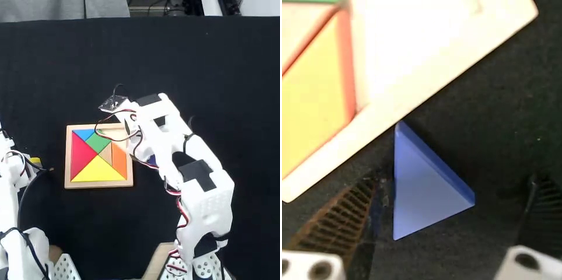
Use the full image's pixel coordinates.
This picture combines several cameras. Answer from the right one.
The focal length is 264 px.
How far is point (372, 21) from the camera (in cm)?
7.9
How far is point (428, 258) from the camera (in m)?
0.148
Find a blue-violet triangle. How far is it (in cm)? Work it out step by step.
Pixel: (421, 186)
Edges: (394, 180), (463, 181)
Span in pixels = sqrt((463 - 394)**2 + (181 - 180)**2) = 69 px
Physical span ~ 2.9 cm
Depth = focal length * physical span / span in pixels = 264 * 2.9 / 69 = 11.1 cm
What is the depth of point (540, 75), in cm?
8.1
